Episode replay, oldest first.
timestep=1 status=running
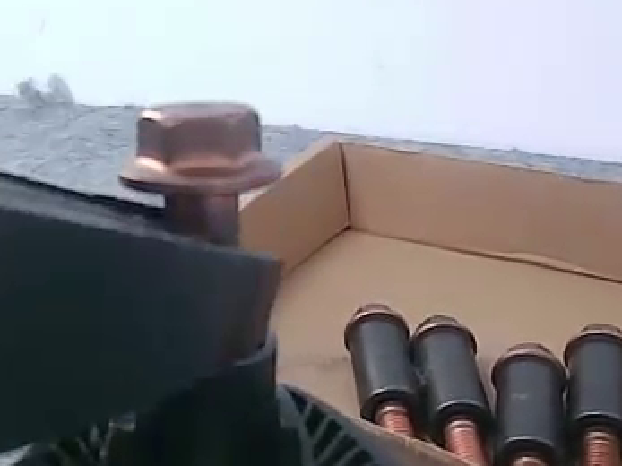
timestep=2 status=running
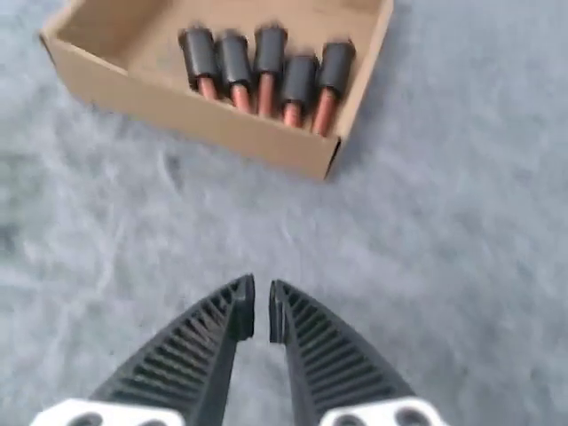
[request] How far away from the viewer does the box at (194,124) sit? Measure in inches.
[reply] 8.2 inches.
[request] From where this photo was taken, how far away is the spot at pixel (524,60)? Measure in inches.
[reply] 10.8 inches.
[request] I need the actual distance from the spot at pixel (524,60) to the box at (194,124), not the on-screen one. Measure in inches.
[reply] 8.9 inches.
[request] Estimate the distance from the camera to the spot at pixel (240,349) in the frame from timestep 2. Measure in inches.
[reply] 6.5 inches.
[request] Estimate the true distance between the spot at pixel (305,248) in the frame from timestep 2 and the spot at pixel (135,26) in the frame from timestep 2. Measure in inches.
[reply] 6.9 inches.
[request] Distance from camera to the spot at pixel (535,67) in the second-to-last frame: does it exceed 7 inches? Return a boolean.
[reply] True
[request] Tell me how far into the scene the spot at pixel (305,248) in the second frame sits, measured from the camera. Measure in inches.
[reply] 7.5 inches.
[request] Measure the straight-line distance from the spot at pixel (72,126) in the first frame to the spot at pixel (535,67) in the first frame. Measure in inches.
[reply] 10.3 inches.
